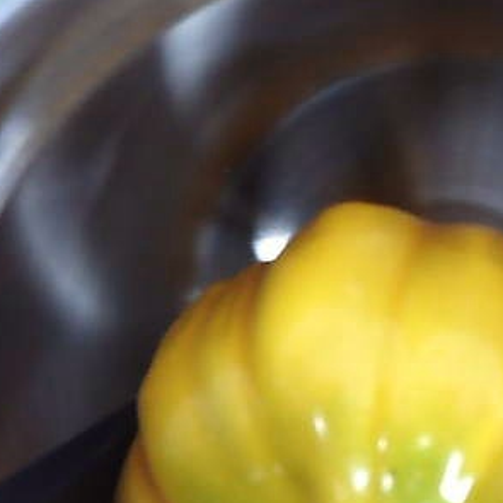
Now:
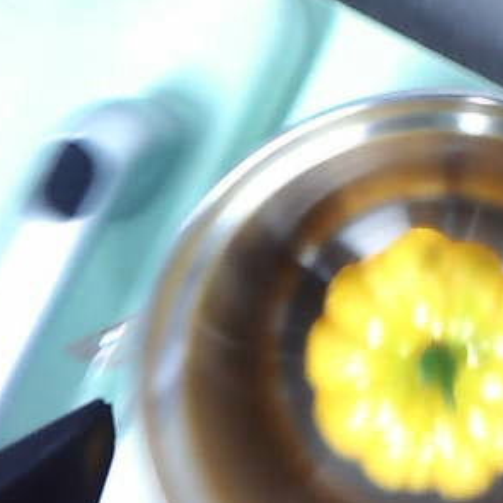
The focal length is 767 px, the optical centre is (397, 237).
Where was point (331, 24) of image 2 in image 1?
out of view
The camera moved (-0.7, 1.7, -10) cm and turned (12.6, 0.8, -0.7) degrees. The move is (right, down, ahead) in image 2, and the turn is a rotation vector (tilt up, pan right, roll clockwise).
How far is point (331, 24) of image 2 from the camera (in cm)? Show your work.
Match in image 1: out of view, so can't triangulate
Estimated depth ≈ 21.9 cm
